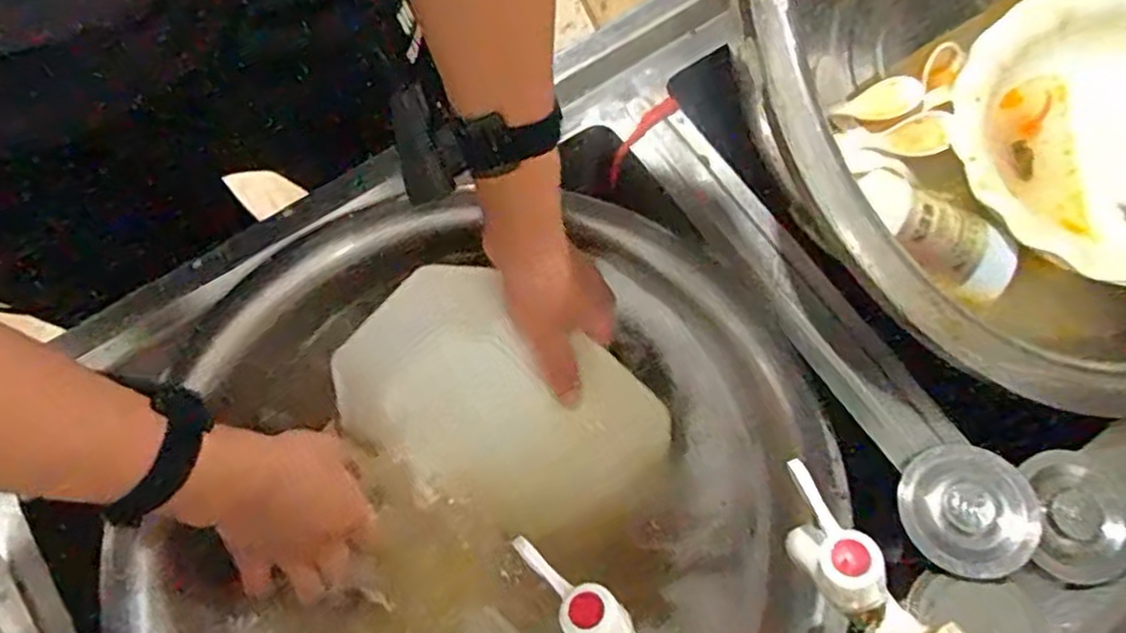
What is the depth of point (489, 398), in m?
0.53
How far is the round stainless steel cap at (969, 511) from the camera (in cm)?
47.8
